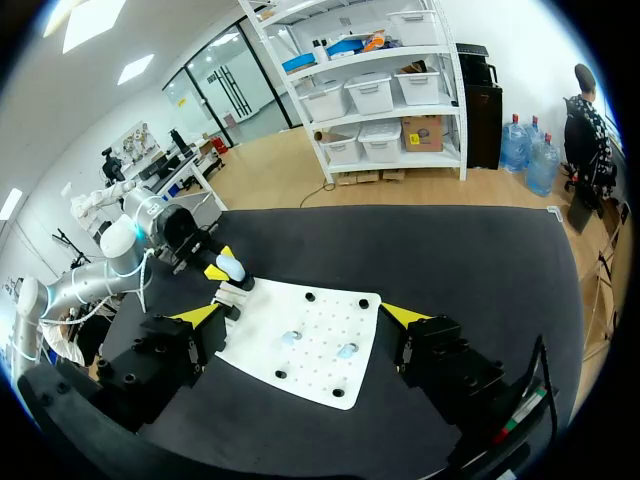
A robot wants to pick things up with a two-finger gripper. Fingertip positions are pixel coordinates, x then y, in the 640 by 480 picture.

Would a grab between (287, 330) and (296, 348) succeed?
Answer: Yes

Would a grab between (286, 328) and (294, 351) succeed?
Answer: Yes

